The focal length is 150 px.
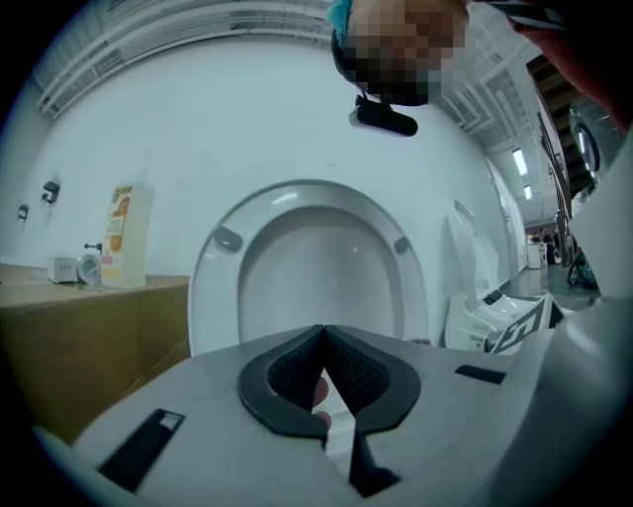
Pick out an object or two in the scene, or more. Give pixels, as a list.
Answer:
- bottle [128, 235]

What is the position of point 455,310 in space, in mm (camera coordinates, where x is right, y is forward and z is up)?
(627, 531, -274)

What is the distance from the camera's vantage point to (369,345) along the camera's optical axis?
0.074m

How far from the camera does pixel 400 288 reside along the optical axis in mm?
227

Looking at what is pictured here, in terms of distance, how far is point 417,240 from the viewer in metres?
0.584

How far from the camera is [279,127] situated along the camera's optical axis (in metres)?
0.464

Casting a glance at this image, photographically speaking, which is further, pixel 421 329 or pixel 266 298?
pixel 421 329

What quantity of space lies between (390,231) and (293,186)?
180 mm

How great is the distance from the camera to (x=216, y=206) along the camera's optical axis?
1.225 ft

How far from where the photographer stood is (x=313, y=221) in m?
0.221

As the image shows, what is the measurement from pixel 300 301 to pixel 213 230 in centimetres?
14.9

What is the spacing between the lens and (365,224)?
0.241m

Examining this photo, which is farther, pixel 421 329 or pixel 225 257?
pixel 421 329

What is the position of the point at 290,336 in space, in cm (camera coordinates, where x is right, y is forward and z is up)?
(-2.0, 8.7, -5.4)

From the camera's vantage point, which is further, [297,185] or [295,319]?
[297,185]

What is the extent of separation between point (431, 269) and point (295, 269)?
0.671m

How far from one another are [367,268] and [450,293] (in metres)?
0.732

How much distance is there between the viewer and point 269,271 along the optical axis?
0.190 m
